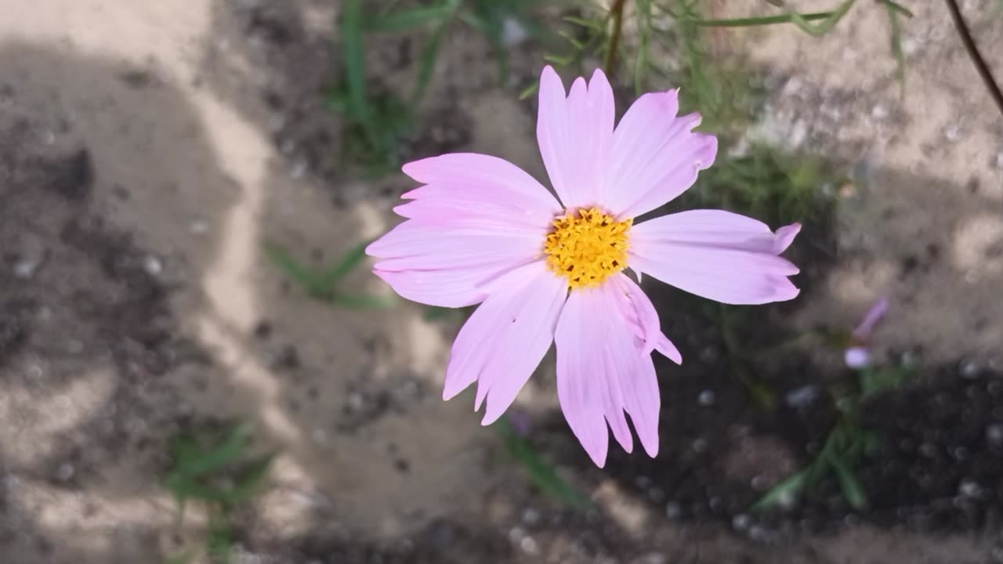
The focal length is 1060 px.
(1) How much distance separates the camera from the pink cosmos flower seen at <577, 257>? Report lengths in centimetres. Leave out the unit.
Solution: 17.3
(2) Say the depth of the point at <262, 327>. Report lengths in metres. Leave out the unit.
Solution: 0.266
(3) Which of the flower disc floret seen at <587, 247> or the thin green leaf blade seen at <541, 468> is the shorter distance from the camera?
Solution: flower disc floret
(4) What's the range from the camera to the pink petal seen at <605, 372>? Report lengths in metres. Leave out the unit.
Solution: 0.173
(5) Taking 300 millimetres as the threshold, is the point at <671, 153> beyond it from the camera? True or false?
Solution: False
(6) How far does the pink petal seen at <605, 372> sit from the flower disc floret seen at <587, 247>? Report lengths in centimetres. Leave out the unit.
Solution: 2.1
